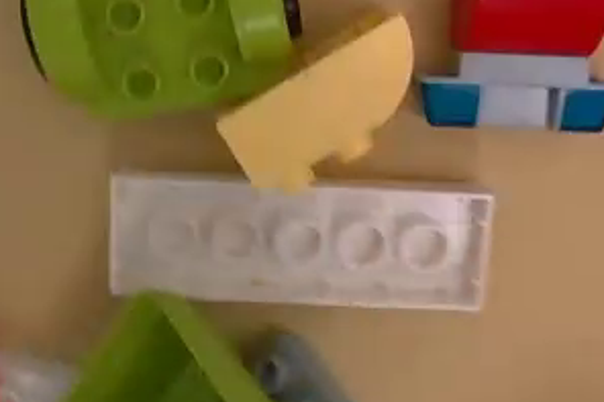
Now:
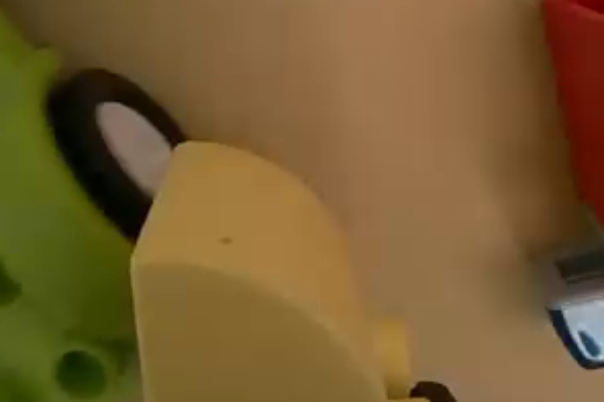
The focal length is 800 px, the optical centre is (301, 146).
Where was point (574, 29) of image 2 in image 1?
out of view
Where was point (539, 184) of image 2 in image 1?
[431, 32]
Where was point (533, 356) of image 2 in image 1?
[402, 131]
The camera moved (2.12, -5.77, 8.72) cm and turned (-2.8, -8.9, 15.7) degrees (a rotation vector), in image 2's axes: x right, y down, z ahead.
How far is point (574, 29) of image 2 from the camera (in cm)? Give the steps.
Match in image 1: out of view, so can't triangulate
Depth ≈ 9.3 cm
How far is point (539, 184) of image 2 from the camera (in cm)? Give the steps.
Match in image 1: (431, 32)
Lens distortion: small
With the camera's turn undone = (431, 32) rotated by (2.8, 8.9, -15.7) degrees = (520, -62)
Shift in y = -62 - 184 = -246 px
Pixels from centre = -62 - 146 = -208 px
Depth = (focal length · move down - pixels from centre · move ahead) / shift = (800 · (-5.77) - (-208) · 8.72) / (-246) = (-4616 - (-1813.76)) / (-246) = -2802.24 / (-246) = 11.4 cm
